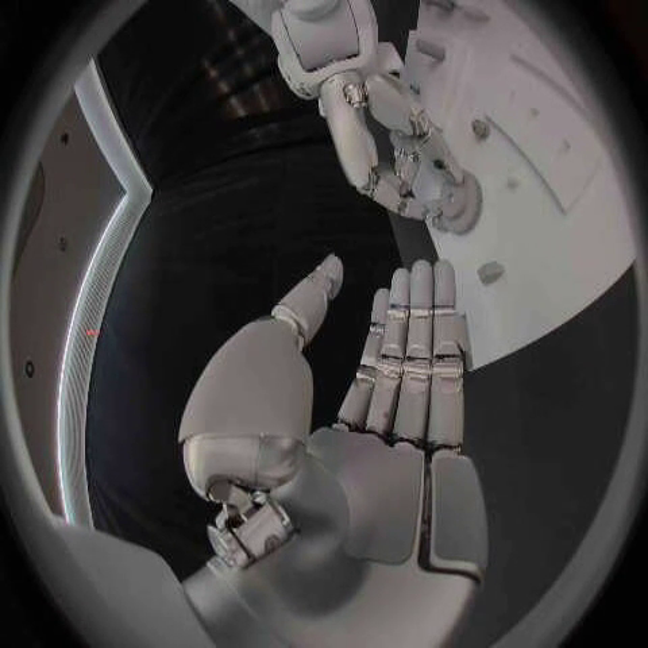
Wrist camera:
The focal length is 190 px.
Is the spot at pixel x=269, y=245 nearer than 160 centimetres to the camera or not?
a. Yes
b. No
a

